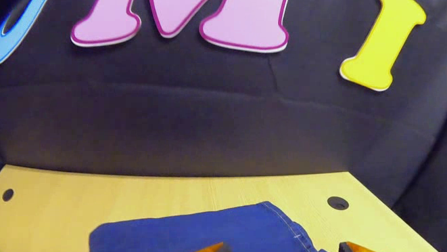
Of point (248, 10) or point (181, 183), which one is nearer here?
point (248, 10)

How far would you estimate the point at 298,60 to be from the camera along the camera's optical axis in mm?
307

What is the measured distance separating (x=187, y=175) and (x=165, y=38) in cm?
32.3

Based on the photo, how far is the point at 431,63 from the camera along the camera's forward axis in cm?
28.3

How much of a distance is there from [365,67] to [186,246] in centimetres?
45.8

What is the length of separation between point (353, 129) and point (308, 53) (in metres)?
0.222

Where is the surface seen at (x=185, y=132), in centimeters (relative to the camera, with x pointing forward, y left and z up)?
(38.1, 6.8, -1.2)

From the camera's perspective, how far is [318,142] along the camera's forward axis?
0.418 metres

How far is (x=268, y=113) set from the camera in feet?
1.202

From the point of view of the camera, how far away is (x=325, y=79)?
0.330 meters

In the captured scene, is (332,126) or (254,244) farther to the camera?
(332,126)

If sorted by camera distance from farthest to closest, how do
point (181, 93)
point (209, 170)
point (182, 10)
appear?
point (209, 170), point (181, 93), point (182, 10)

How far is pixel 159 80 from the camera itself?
12.26 inches

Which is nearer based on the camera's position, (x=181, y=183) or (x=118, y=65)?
(x=118, y=65)

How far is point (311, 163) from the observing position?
461 mm

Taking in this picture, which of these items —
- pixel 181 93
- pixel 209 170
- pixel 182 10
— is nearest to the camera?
pixel 182 10

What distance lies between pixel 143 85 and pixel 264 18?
0.202m

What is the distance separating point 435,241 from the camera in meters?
0.348

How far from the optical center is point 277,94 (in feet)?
1.123

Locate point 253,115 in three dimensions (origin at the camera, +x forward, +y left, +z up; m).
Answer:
(0.366, -0.050, 0.020)

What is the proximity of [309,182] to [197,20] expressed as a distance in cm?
45.2

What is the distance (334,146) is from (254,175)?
0.197 metres

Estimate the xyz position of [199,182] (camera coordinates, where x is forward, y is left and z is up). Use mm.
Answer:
(470, 57, -138)
